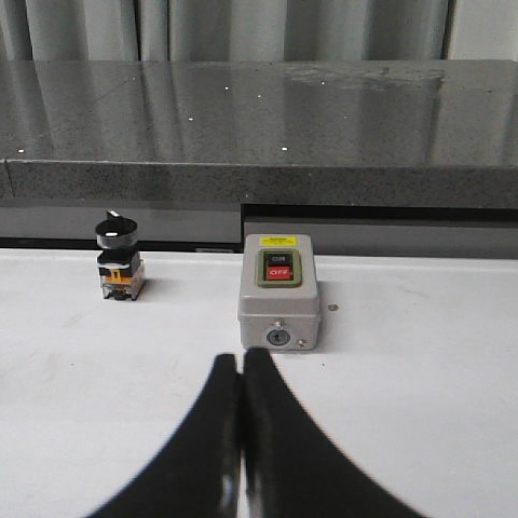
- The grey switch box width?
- 0.056 metres
